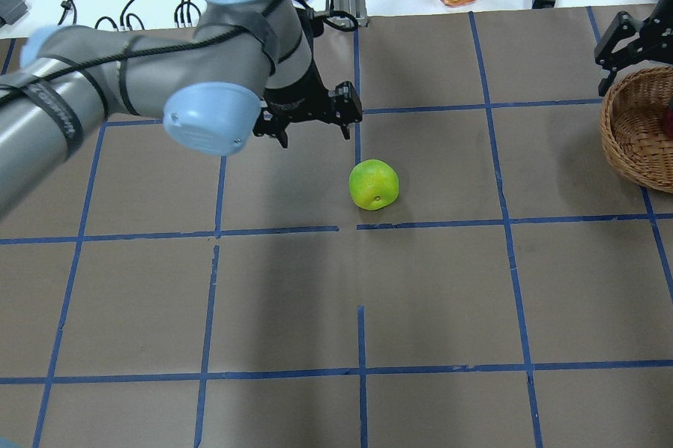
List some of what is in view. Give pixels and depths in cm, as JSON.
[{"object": "grey adapter box", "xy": [7, 6], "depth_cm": 123.1}]
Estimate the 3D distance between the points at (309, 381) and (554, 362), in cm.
36.4
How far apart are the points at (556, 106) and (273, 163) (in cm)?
52.8
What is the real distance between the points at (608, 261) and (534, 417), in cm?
28.0
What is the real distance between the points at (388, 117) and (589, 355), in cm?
52.8
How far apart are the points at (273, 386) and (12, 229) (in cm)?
55.0
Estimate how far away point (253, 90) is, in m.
0.47
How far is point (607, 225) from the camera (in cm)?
86.2
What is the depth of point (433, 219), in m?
0.88
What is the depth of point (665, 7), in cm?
57.2
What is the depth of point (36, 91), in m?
0.41
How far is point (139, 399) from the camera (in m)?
0.78
